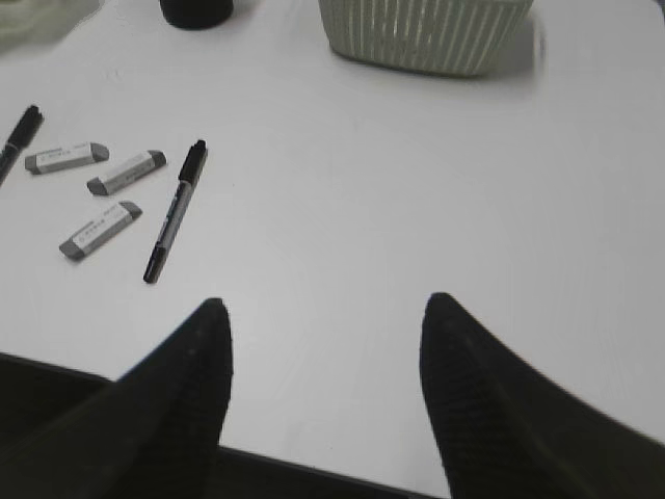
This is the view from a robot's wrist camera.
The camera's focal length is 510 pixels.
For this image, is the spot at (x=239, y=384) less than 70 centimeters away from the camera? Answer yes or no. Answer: yes
